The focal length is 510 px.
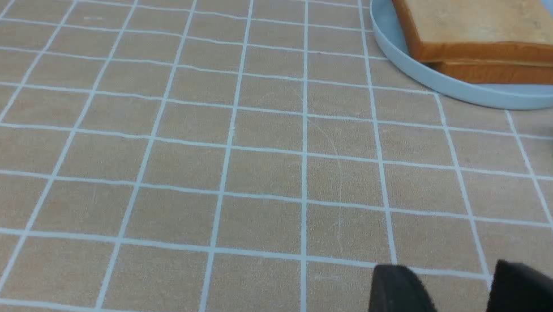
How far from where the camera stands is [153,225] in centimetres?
26.6

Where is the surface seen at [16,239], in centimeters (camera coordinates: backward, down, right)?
(-25.0, 4.1, -13.0)

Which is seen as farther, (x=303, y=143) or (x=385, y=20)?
(x=385, y=20)

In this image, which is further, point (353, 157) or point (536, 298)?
point (353, 157)

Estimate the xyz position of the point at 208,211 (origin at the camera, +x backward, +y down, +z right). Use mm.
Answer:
(-277, 31, -37)

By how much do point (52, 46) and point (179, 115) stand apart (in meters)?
0.118

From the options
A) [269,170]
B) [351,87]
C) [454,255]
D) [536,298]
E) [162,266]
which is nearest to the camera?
[536,298]

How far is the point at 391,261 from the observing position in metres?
0.268

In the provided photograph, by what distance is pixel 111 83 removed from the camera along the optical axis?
1.140ft

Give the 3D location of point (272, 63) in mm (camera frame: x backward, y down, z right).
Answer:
(-385, -69, -3)

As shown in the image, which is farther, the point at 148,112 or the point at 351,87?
the point at 351,87

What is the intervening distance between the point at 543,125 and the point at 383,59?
0.399 ft

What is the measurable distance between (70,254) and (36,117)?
0.110 m

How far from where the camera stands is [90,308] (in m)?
0.228

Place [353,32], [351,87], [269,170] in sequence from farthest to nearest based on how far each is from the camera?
1. [353,32]
2. [351,87]
3. [269,170]

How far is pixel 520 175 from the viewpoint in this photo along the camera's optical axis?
327 millimetres

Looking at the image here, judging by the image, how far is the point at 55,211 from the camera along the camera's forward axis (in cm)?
26.5

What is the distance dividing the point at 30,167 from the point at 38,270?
71 mm

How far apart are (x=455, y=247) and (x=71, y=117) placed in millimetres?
240

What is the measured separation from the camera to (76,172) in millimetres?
286

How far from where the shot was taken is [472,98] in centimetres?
36.6

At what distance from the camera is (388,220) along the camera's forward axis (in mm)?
288

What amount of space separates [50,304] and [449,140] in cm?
25.8
